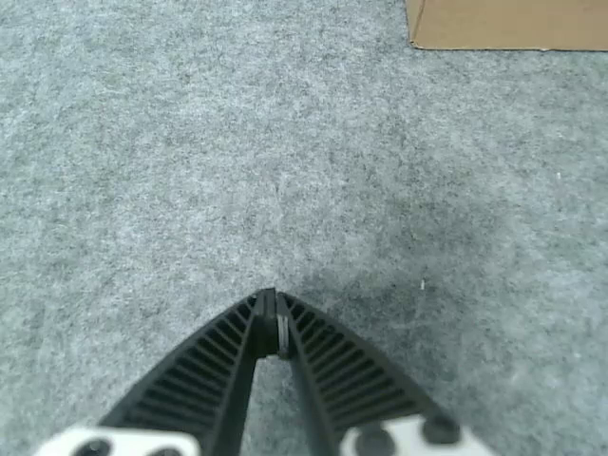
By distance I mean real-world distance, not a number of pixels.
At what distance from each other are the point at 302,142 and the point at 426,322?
0.308ft

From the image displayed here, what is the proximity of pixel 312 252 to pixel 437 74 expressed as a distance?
11.3cm

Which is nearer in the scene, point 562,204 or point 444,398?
point 444,398

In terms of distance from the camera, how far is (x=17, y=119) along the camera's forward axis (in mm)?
202

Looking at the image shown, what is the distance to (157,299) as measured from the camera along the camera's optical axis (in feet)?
0.545

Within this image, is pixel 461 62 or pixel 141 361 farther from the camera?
pixel 461 62

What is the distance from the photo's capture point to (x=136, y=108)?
0.203 metres

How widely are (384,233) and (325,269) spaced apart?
0.029 m

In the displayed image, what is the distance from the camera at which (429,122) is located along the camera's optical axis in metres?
0.200

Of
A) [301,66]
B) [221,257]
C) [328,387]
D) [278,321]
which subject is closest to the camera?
[328,387]

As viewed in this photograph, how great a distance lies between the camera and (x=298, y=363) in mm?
100

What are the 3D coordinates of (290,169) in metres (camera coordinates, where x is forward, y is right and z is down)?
(0.189, -0.006, -0.026)

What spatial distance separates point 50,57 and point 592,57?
27.4 cm

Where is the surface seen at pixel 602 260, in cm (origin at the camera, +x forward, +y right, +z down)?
(17.2, 12.0, 1.3)

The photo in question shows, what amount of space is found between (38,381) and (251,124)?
0.133 metres

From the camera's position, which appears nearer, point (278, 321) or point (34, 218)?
point (278, 321)

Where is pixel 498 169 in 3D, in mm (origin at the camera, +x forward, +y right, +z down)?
(189, 86, -26)

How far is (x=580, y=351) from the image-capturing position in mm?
158

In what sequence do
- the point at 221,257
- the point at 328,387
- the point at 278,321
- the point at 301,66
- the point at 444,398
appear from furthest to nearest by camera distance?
the point at 301,66
the point at 221,257
the point at 444,398
the point at 278,321
the point at 328,387

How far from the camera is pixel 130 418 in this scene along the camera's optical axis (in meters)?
0.079

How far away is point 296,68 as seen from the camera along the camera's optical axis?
0.214 m

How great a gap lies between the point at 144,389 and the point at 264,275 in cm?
8.6

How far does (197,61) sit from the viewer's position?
0.709ft
